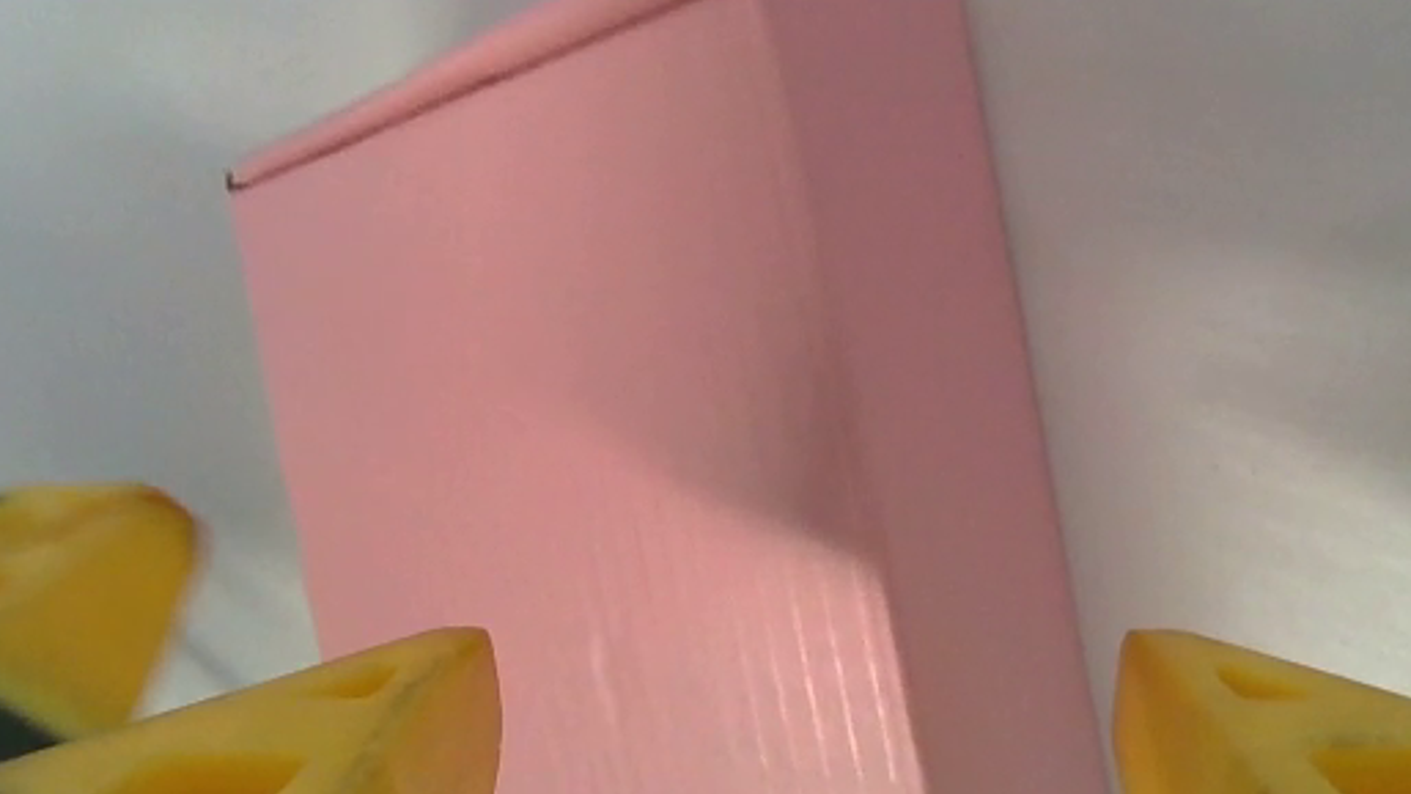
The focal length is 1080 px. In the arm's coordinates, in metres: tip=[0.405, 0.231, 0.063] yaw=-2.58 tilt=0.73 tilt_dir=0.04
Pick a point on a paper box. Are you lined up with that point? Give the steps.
Paper box: pixel (640, 435)
Spot straight below the gripper: (872, 636)
Gap right in the picture ≈ -0.028 m
Gap up in the picture ≈ 0.015 m
Picture right, in the arm's axes = (cos(yaw), sin(yaw)) = (cos(-2.58), sin(-2.58)) = (-0.846, -0.533)
Picture up, in the arm's axes = (-sin(yaw), cos(yaw)) = (0.533, -0.846)
Move = gap right × picture right + gap up × picture up = -0.028 × (-0.846, -0.533) + 0.015 × (0.533, -0.846) = (0.032, 0.002) m
Target = tip + move = (0.405, 0.231) + (0.032, 0.002) = (0.437, 0.233) m
Distance to move = √(0.032² + 0.002²) = 0.032 m
Lined up (within 0.02 m)? 0.032 ≥ 0.02, so no
